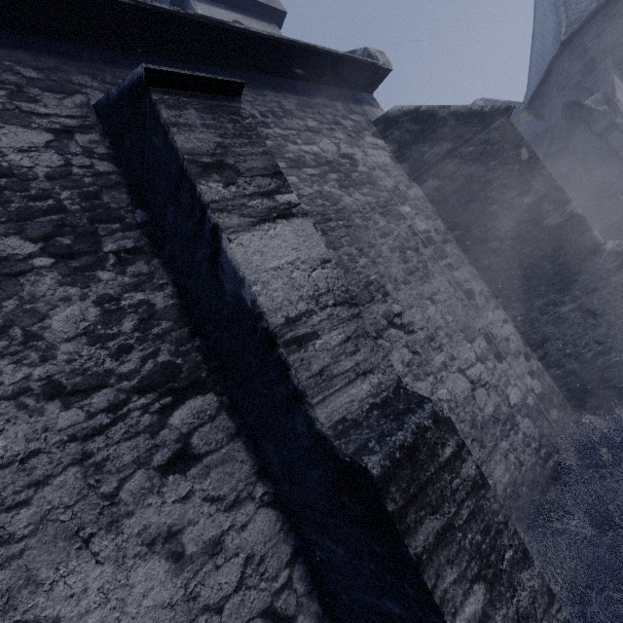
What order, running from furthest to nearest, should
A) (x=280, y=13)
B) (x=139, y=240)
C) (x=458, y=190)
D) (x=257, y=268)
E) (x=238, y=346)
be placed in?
(x=280, y=13) → (x=458, y=190) → (x=139, y=240) → (x=238, y=346) → (x=257, y=268)

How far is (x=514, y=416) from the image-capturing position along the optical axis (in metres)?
3.89

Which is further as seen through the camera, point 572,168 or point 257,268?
point 572,168

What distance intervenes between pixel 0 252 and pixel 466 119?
6.01 m

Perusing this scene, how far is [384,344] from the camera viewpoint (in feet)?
11.1

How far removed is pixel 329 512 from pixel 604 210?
1429cm

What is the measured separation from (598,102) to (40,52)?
12.2m

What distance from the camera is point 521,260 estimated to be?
4.77 metres

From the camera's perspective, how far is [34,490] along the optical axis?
172 cm

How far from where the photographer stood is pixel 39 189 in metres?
2.41

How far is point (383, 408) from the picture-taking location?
1.68m

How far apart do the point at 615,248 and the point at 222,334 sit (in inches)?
214

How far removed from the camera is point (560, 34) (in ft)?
30.8

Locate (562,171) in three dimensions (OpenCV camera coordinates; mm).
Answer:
(9034, -5034, 11227)

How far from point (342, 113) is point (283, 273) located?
182 inches

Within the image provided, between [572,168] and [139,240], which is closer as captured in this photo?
[139,240]

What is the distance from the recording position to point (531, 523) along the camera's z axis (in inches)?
127

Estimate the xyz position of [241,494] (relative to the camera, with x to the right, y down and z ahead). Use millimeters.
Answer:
(-484, 1275, 2164)

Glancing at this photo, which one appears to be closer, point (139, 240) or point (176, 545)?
point (176, 545)

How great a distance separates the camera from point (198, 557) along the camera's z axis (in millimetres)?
1915

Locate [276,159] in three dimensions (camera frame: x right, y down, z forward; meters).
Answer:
(-0.43, -1.90, 3.89)

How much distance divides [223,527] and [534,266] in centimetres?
521

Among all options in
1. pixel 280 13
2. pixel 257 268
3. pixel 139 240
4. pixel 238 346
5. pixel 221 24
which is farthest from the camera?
pixel 280 13
